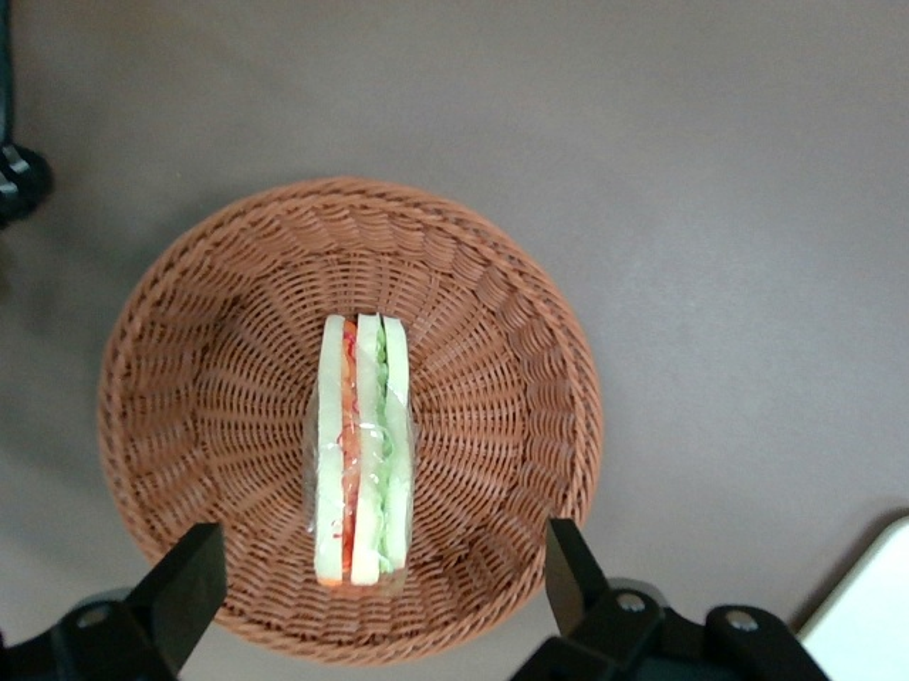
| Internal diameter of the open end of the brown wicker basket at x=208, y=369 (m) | 0.274 m |
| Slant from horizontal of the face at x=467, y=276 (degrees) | 60 degrees |
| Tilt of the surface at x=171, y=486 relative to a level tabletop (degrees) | 61 degrees |
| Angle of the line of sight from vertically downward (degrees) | 8 degrees |
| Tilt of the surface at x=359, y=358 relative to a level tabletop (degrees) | 44 degrees |
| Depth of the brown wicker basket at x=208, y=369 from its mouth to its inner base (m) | 0.045 m |
